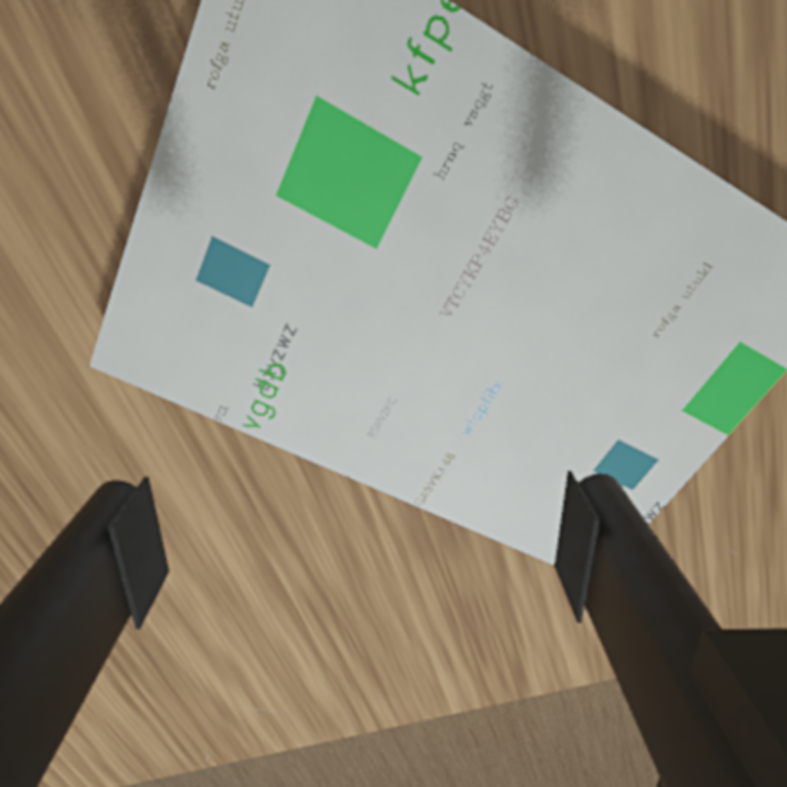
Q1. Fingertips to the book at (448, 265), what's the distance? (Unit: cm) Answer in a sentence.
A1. The Euclidean distance from the gripper fingertips to the book at (448, 265) is 8.6cm.

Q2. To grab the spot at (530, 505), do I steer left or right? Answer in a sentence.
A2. With respect to the fingers, the spot at (530, 505) is located on the right.

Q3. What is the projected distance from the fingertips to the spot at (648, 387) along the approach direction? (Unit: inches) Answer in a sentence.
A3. The gripper's remaining advance to be level with the spot at (648, 387) is 3.0in.

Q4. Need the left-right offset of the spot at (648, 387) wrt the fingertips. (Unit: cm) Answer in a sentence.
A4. Relative to the jaws, the side-to-side position of the spot at (648, 387) is 9.1cm to the right.

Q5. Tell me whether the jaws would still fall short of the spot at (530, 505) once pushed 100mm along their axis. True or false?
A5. false

